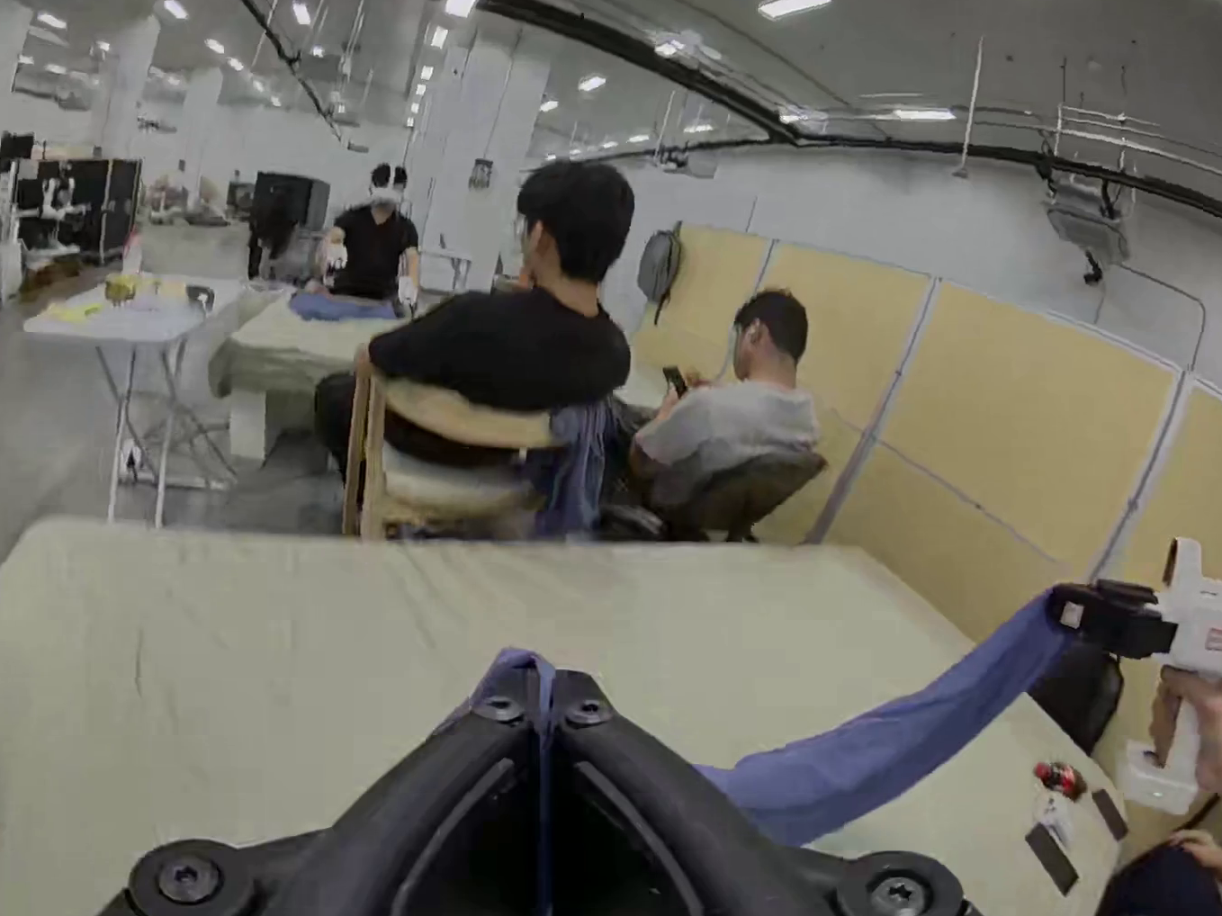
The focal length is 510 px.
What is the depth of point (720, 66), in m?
5.447
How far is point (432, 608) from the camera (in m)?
0.727
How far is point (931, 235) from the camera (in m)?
5.461
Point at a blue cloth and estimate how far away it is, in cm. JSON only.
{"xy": [312, 305], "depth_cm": 214.5}
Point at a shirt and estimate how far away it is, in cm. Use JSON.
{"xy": [720, 426], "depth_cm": 117.9}
